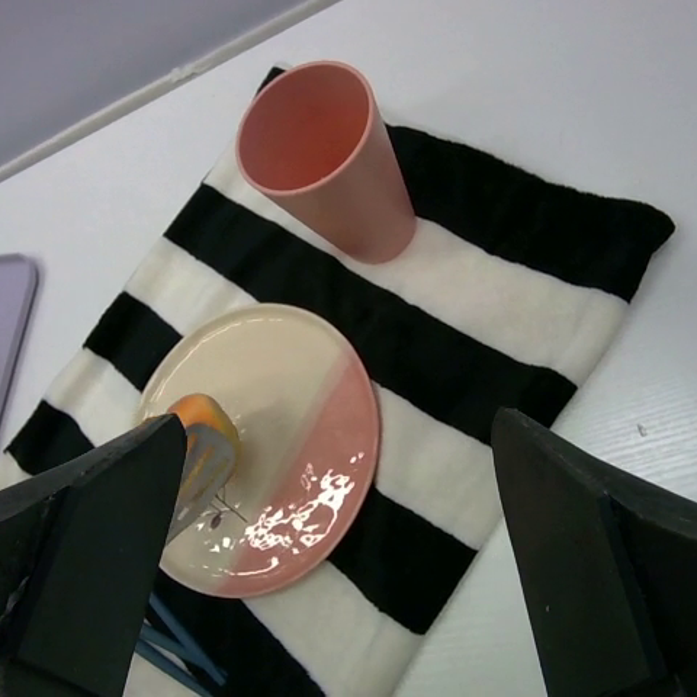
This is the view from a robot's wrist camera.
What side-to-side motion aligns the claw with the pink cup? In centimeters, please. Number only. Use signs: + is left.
+2.2
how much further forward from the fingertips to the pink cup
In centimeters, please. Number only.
26.4
